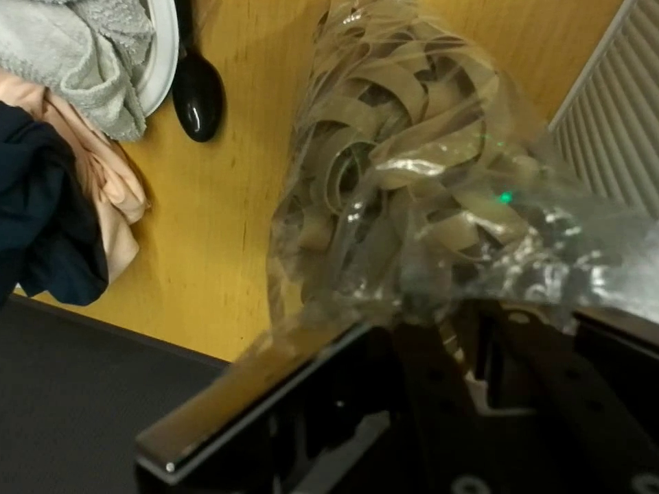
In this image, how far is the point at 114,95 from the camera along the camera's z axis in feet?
1.045

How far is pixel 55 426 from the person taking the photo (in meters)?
0.482

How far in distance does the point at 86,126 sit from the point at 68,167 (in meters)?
0.042

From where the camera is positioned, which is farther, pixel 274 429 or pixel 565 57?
pixel 565 57

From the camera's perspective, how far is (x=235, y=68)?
337 millimetres

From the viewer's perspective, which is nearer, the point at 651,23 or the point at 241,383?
the point at 241,383

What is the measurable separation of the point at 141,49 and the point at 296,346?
0.289 m

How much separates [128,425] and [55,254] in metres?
0.207

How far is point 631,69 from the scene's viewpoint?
8.55 inches

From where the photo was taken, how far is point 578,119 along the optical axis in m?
0.257

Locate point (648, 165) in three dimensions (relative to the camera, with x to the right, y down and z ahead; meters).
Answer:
(0.112, -0.029, 0.173)

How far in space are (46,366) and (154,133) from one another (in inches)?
11.66

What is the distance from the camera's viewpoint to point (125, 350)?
54.7 centimetres

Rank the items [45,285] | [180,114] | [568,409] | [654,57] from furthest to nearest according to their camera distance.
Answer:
1. [45,285]
2. [180,114]
3. [654,57]
4. [568,409]

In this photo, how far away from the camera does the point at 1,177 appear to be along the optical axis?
30.9 centimetres

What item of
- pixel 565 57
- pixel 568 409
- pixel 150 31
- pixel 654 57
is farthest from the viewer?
pixel 150 31

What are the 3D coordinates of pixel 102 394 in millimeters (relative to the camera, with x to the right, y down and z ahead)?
(-224, 147, 510)

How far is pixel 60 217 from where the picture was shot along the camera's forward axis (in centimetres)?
35.7

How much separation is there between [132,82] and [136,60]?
0.066 feet

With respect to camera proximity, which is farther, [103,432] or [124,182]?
[103,432]

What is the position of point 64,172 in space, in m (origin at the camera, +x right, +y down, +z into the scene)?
(-0.175, -0.049, 0.342)

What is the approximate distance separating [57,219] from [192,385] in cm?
23.9

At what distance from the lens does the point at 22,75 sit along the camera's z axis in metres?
0.335
